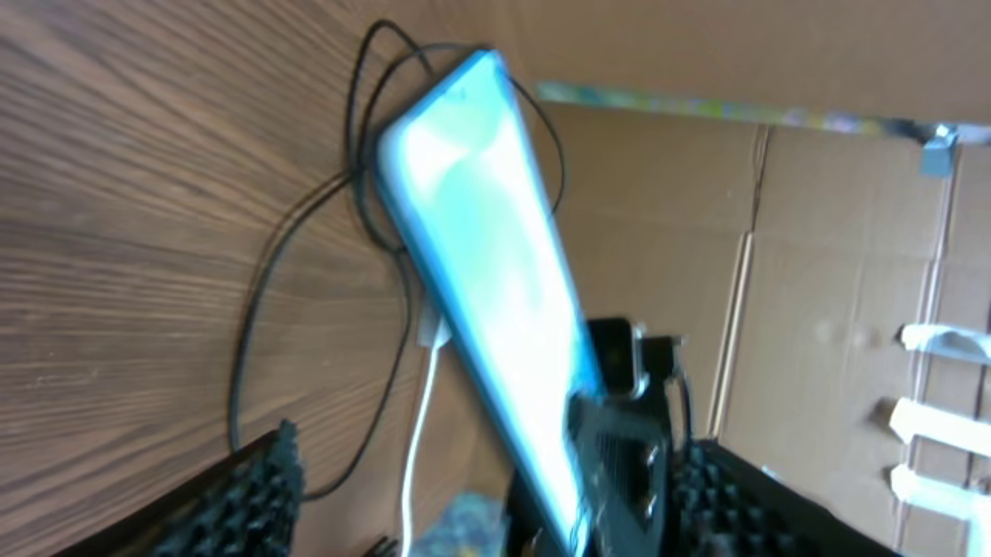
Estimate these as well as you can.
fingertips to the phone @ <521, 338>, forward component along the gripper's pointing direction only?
Approximately 2 inches.
